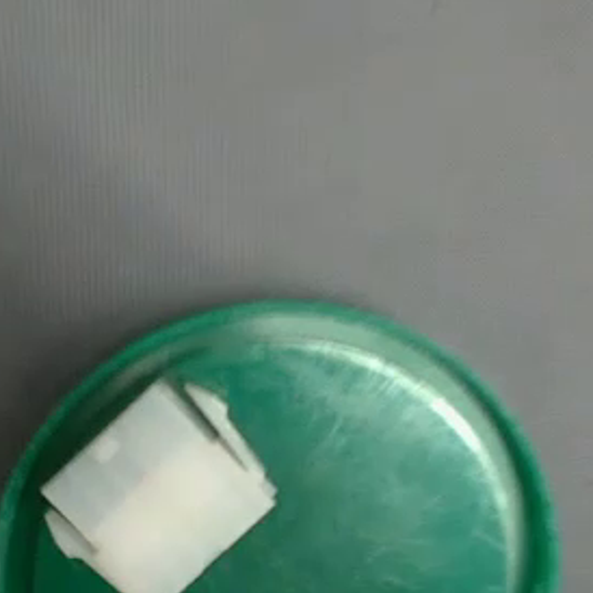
breadth of the white terminal located at (159, 496): 2.8 centimeters
distance the white terminal located at (159, 496) to the green lid located at (405, 563): 4.2 centimeters
